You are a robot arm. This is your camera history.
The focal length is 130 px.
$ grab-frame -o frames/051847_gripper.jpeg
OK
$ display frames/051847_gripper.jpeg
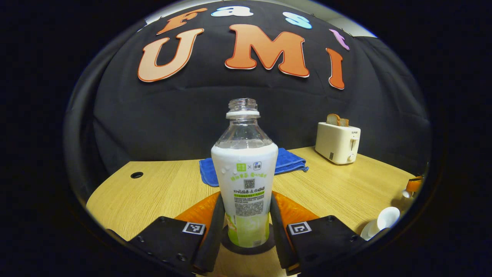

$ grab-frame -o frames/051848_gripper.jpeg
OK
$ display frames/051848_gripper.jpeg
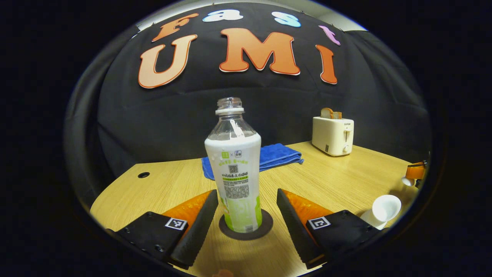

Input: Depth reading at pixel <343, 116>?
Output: 57.2 centimeters.
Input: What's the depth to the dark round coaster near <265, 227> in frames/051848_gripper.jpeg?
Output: 15.2 centimeters.
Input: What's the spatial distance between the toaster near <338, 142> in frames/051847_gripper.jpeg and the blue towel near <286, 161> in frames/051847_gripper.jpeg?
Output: 22.3 centimeters.
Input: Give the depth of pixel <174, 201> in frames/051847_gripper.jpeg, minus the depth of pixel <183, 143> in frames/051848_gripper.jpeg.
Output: -24.3 centimeters.
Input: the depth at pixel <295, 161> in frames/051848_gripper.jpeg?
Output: 40.1 centimeters.
